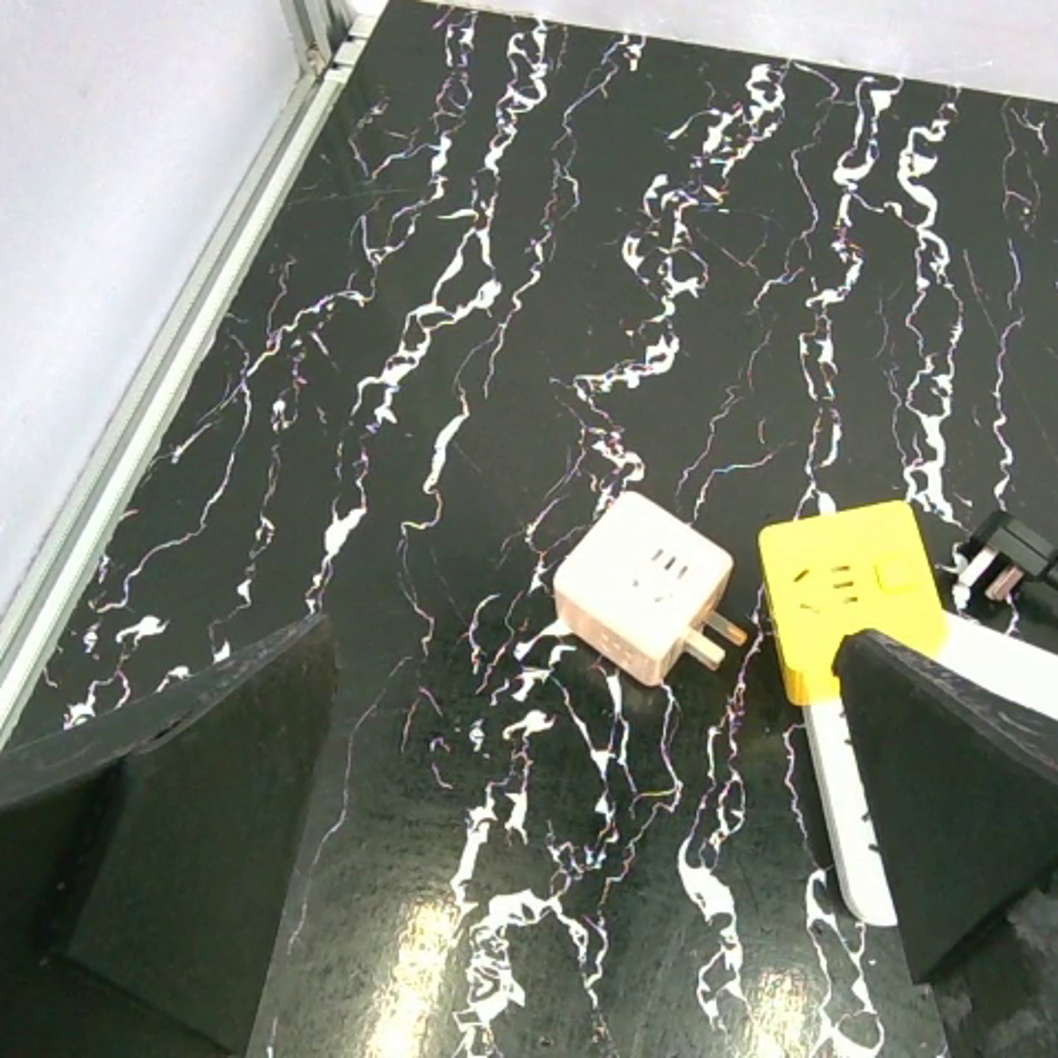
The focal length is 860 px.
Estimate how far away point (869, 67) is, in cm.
57.3
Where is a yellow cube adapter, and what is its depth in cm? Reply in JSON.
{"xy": [849, 571], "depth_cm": 31.7}
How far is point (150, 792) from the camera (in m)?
0.09
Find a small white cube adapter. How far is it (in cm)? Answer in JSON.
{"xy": [638, 589], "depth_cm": 35.3}
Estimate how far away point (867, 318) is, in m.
0.48
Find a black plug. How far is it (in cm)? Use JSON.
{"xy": [1006, 556], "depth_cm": 39.5}
